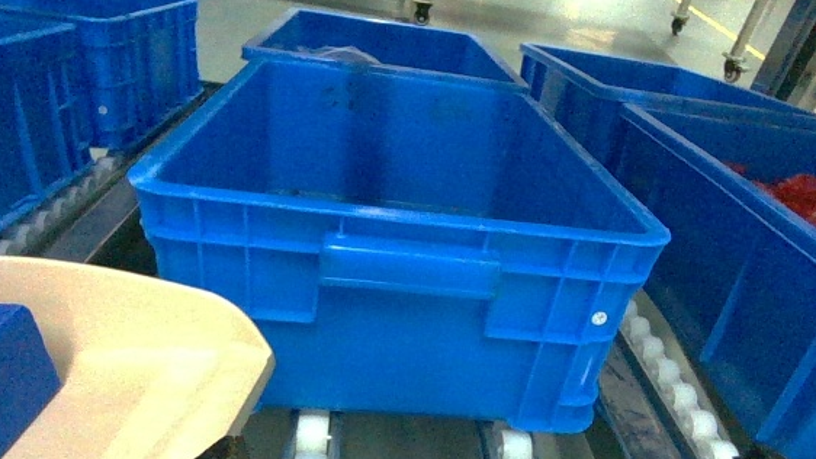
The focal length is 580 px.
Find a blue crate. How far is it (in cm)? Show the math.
Pixel: (430, 252)
Edge pixels: (143, 218), (650, 266)
Size in pixels = √((650 − 143)² + (266 − 218)²) = 509 px
True size ≈ 30.0 cm
Depth = focal length × true size ÷ size in pixels = 580 × 30.0 ÷ 509 = 34.2 cm
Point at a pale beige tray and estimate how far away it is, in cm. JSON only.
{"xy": [164, 368], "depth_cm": 28.3}
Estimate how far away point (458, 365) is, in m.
0.393
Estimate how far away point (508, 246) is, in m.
0.341
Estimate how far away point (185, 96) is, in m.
1.038
